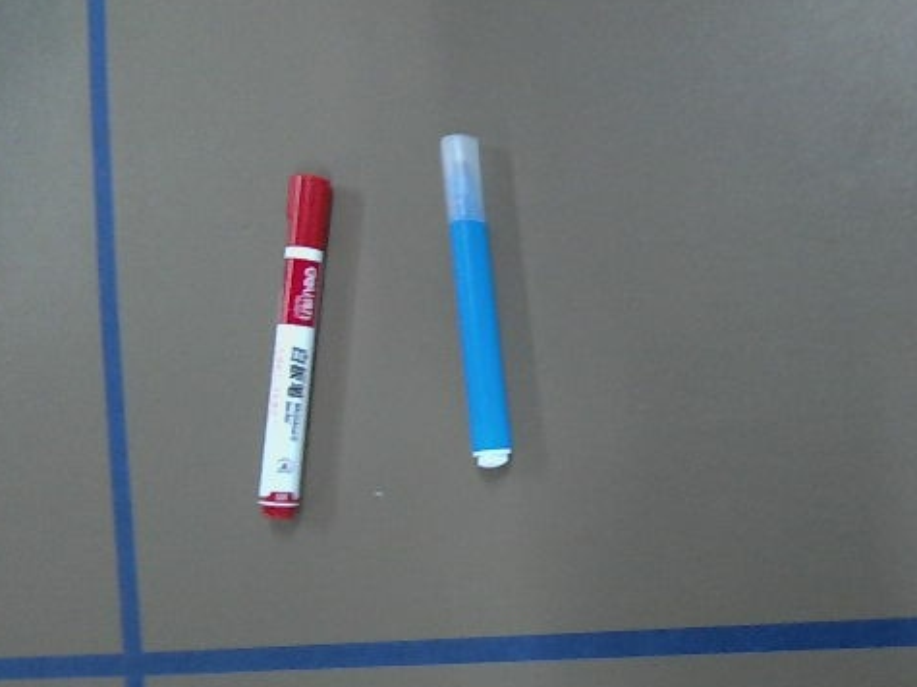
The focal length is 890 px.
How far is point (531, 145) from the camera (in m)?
0.362
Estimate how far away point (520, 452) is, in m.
0.353
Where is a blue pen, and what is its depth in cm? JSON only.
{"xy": [462, 159], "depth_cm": 35.9}
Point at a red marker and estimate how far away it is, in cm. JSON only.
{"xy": [307, 190], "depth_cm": 37.4}
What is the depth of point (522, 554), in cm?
35.0
